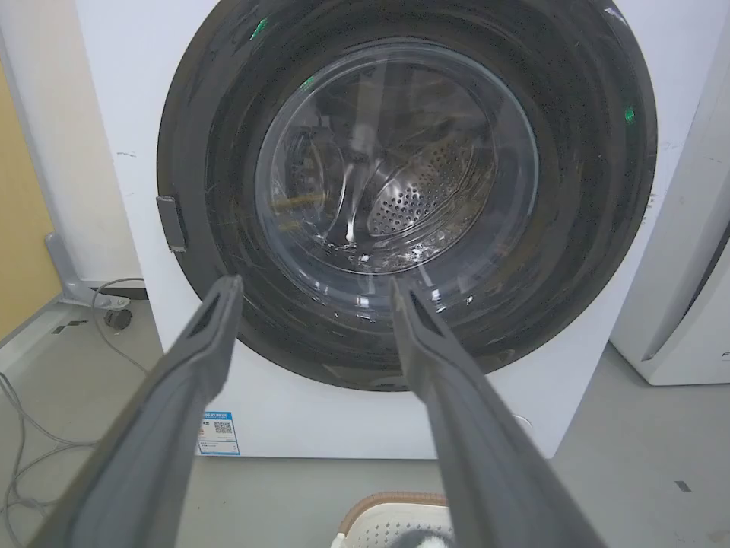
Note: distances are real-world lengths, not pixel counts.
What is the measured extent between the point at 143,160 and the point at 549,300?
47.1 cm

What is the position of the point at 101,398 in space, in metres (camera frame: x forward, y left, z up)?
(0.737, 0.568, -0.271)

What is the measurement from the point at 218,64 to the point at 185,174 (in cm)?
10.8

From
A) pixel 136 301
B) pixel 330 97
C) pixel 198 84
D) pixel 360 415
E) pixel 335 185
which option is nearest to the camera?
pixel 198 84

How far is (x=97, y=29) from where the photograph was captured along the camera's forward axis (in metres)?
0.304

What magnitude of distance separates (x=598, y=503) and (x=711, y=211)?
52.4 cm

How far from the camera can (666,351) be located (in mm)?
790

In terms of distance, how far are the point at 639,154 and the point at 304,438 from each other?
1.854ft

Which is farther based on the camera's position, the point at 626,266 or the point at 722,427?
the point at 722,427

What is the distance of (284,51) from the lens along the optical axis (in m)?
0.316

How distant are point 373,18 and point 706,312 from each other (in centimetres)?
79.2

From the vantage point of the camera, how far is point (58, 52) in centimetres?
71.9

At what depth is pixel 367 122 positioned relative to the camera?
39.3 cm

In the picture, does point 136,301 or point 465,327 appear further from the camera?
point 136,301

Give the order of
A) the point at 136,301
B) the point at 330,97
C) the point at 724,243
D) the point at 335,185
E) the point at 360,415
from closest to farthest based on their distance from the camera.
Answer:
the point at 330,97, the point at 335,185, the point at 360,415, the point at 724,243, the point at 136,301

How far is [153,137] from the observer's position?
35.3 cm

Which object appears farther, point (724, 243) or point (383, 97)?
point (724, 243)

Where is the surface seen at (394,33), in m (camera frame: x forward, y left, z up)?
(0.324, -0.026, 0.213)

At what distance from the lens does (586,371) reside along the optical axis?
547 millimetres

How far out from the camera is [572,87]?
0.340 m

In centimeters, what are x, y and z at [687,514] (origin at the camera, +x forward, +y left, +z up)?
(60.4, -50.2, -37.4)

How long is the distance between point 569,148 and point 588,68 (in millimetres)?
71

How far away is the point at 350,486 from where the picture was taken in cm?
60.6
